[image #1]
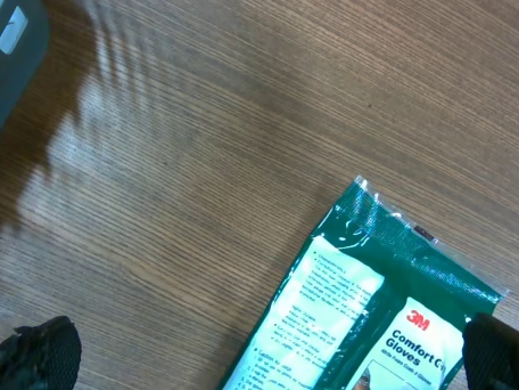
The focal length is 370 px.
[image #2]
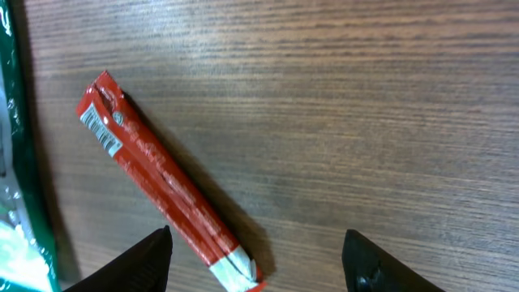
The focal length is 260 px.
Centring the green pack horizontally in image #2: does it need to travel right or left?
Right.
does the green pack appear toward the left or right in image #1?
Right.
